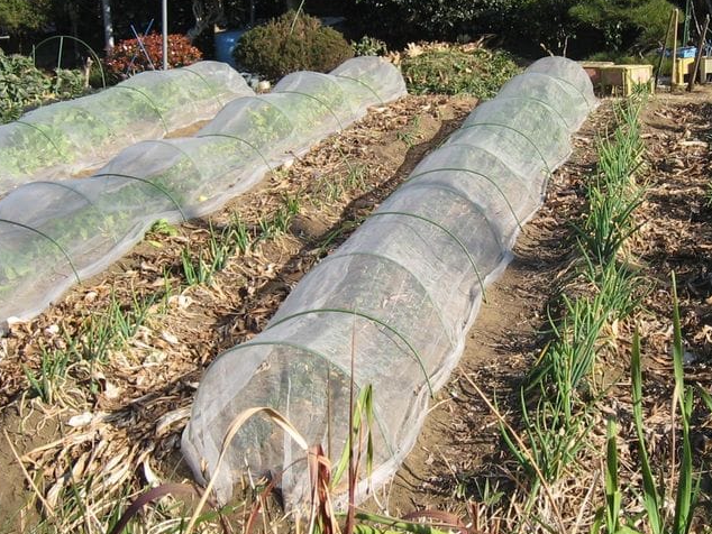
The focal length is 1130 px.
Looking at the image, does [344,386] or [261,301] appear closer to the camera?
[344,386]

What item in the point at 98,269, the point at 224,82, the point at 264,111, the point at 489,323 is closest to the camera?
the point at 489,323

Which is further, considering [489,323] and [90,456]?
[489,323]

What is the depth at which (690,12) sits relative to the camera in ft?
38.7

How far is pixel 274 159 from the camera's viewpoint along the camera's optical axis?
8.37 meters

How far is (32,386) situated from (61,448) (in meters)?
0.42

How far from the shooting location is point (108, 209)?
6.54m

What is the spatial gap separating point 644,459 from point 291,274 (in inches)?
155

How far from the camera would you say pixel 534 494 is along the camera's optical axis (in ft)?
9.99

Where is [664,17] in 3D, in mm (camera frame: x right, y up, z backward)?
(3244, 2632, -11624)

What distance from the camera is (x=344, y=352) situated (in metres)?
4.19

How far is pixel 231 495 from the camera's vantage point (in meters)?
3.97

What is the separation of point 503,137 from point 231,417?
3783mm

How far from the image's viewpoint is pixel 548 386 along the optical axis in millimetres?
4433

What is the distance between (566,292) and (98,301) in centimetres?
237

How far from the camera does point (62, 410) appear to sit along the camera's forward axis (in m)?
4.79

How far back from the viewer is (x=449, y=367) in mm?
4769

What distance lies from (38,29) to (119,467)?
1232 centimetres

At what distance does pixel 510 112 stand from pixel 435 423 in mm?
3934

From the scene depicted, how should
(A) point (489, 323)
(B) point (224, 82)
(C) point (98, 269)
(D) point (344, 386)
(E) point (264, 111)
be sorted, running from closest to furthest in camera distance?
(D) point (344, 386), (A) point (489, 323), (C) point (98, 269), (E) point (264, 111), (B) point (224, 82)

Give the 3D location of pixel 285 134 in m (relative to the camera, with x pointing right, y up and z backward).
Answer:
(-0.54, 1.02, -8.71)

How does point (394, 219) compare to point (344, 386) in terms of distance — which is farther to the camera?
point (394, 219)

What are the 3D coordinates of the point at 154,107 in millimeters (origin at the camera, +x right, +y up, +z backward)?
(-1679, 1341, -9562)
